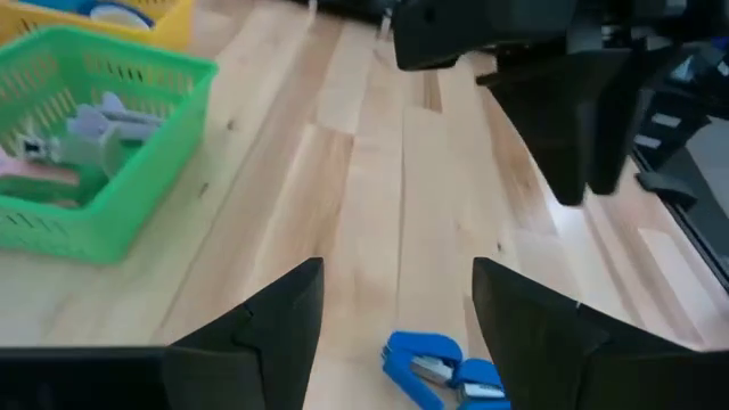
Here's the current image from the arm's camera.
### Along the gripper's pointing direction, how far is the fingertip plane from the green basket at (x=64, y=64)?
roughly 6.7 inches

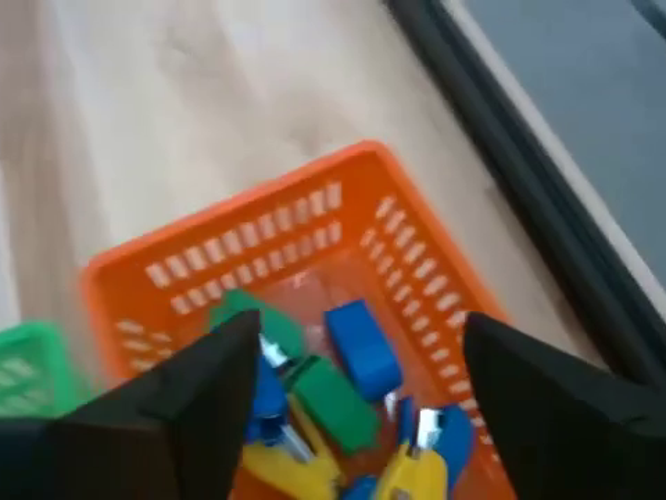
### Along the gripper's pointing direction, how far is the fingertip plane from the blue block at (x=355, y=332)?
roughly 2.3 inches

